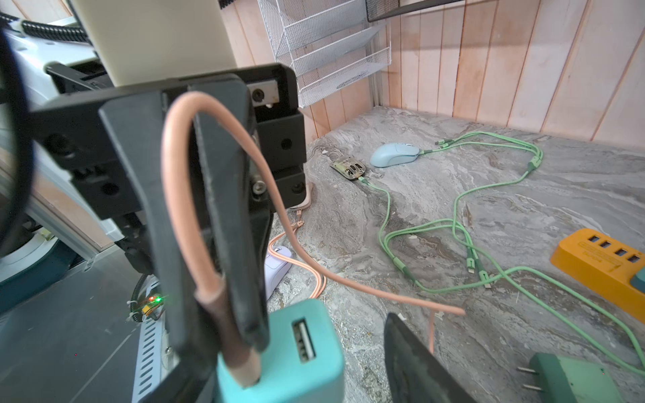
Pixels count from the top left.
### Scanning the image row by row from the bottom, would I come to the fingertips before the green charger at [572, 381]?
No.

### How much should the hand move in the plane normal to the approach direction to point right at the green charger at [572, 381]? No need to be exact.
Right 22 cm / down 13 cm.

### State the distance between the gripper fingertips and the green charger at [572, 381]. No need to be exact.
26 cm.

